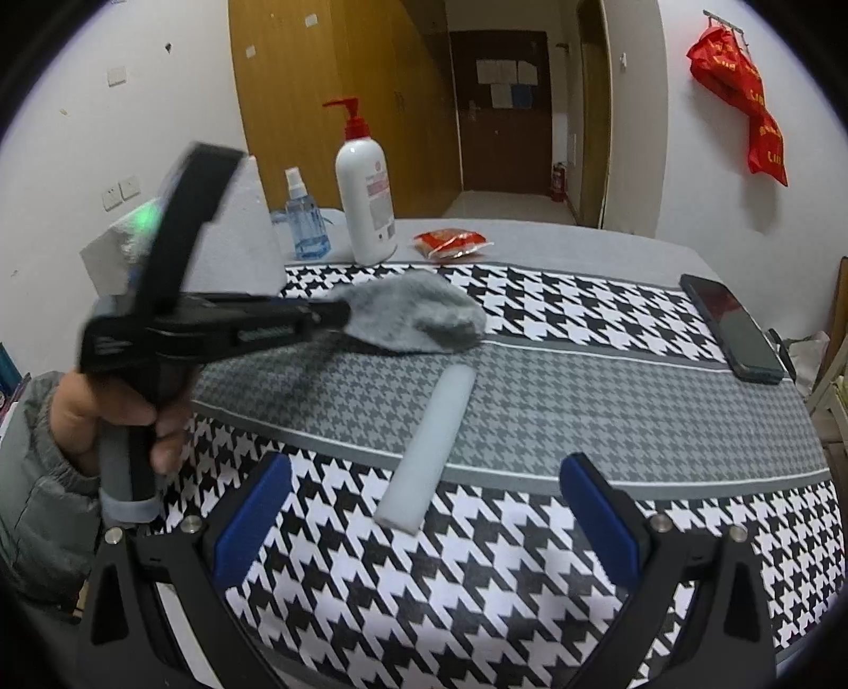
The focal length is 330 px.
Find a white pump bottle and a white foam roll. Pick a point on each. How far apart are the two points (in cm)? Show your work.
White pump bottle: pixel (366, 211), depth ≈ 32.2 cm
White foam roll: pixel (430, 445), depth ≈ 16.8 cm
Difference in the image plane ≈ 21.6 cm
Depth difference = 32.2 - 16.8 = 15.4 cm
Distance = sqrt(difference in the image plane^2 + depth difference^2) = sqrt(21.6^2 + 15.4^2) = 26.5 cm
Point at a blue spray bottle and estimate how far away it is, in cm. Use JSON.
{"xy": [305, 225], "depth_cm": 38.5}
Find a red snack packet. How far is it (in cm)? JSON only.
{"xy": [450, 243], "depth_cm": 33.7}
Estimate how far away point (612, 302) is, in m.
0.269
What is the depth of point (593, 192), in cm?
214.5
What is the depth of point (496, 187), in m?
3.352
